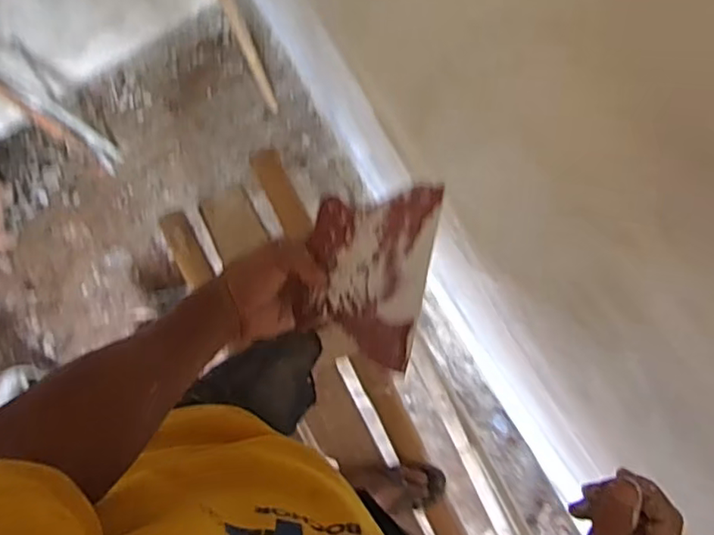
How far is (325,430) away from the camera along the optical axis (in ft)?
4.389

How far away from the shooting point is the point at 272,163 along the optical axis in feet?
4.280

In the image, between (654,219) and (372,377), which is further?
(372,377)

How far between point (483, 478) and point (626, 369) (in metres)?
1.583

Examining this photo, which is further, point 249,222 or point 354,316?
point 249,222

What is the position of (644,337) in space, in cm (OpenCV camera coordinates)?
(28.8, 7.1, 58.4)

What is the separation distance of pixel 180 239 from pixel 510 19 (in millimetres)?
1015

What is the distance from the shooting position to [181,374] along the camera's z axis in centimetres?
48.4

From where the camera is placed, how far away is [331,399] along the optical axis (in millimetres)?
1340

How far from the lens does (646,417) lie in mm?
744

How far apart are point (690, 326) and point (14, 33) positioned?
2769 millimetres

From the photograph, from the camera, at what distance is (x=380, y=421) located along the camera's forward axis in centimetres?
133.6

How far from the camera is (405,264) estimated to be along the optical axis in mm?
525

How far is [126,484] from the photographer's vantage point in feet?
1.447

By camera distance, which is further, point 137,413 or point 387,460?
point 387,460

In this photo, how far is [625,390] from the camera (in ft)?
2.484

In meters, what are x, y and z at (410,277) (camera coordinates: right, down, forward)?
(0.047, 0.009, 0.520)

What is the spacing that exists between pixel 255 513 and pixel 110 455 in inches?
4.39

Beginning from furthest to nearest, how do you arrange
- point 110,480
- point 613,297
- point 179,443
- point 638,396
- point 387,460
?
point 387,460
point 638,396
point 613,297
point 179,443
point 110,480

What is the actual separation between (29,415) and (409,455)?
1.041m

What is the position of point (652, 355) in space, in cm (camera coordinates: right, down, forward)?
(30.0, 8.9, 59.3)

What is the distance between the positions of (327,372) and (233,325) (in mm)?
829

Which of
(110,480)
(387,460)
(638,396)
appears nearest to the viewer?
(110,480)
